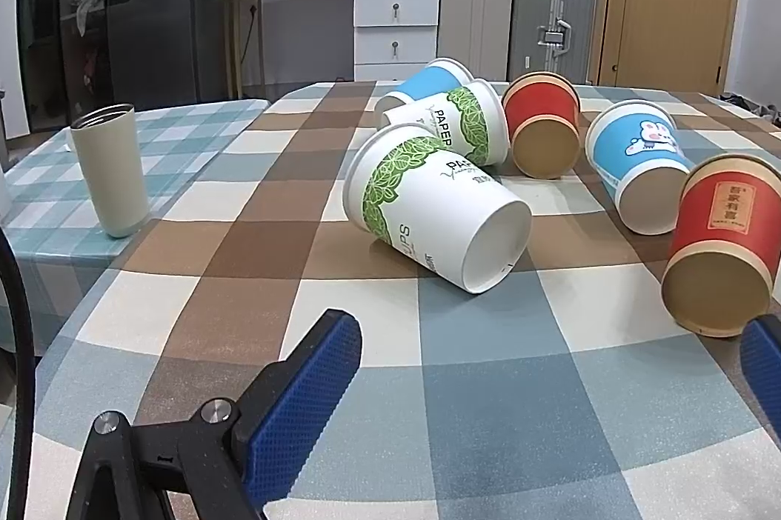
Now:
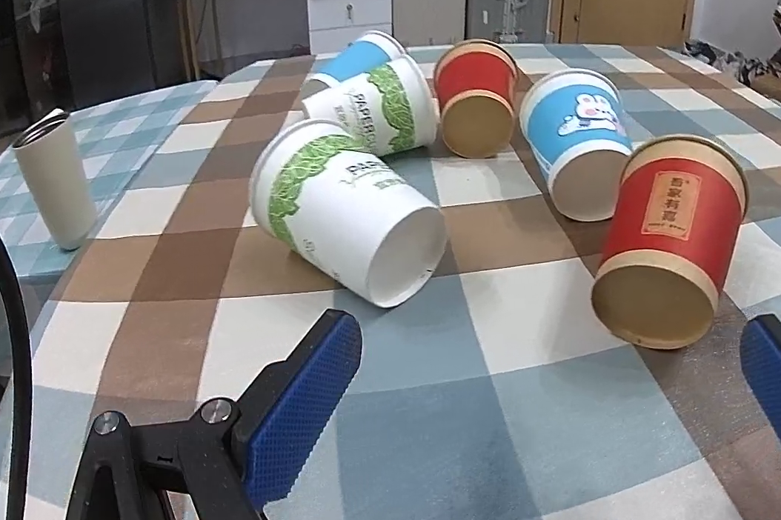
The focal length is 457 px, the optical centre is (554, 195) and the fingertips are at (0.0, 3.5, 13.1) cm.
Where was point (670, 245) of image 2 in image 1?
[733, 237]
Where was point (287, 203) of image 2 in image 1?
[386, 191]
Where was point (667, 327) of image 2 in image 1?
[726, 317]
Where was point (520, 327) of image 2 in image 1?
[596, 314]
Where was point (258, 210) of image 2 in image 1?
[351, 199]
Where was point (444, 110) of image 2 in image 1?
[516, 132]
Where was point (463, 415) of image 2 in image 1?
[546, 385]
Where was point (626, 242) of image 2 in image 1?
[694, 236]
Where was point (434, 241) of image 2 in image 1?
[519, 237]
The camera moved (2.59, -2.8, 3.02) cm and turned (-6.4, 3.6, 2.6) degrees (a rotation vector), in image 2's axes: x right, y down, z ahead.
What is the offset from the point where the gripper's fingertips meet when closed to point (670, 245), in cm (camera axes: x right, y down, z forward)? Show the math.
Same point in image 1: (733, 237)
Lens distortion: small
Without the rotation = (733, 237) rotated by (6.4, -3.6, -2.6) degrees = (701, 178)
Parallax in y = 178 - 245 = -67 px
Pixels from centre = 178 - 195 = -17 px
Depth = (focal length * move down - pixels from centre * move ahead) / parallax = (457 * (-2.8) - (-17) * 3.02) / (-67) = (-1279.6 - (-51.34)) / (-67) = -1228.26 / (-67) = 18.3 cm
Right of the camera ~ 4.8 cm
Down from the camera ~ 2.1 cm
From the fingertips = (right, down, depth) - fingertips = (4.8, 2.1, 18.3) - (0.0, 3.5, 13.1) = (4.8, -1.4, 5.2) cm
Is that point where the fingertips would close? no
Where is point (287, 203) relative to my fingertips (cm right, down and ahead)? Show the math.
Same point in image 1: (386, 191)
Lens distortion: too large to triangulate
Depth ~ 20.9 cm
Right of the camera ~ -13.9 cm
Down from the camera ~ 0.4 cm
From the fingertips = (right, down, depth) - fingertips = (-13.9, 0.4, 20.9) - (0.0, 3.5, 13.1) = (-13.9, -3.1, 7.8) cm
Is that point where the fingertips would close? no
